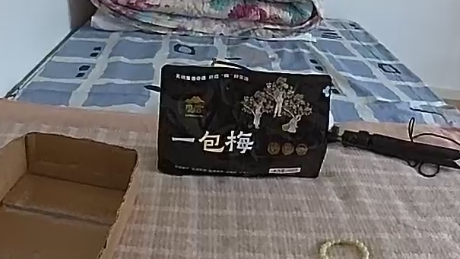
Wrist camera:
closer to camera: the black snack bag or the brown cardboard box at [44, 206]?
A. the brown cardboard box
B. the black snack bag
A

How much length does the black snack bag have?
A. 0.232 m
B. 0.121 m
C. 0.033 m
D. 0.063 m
A

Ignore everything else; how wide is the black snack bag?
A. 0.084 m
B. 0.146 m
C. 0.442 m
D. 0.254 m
B

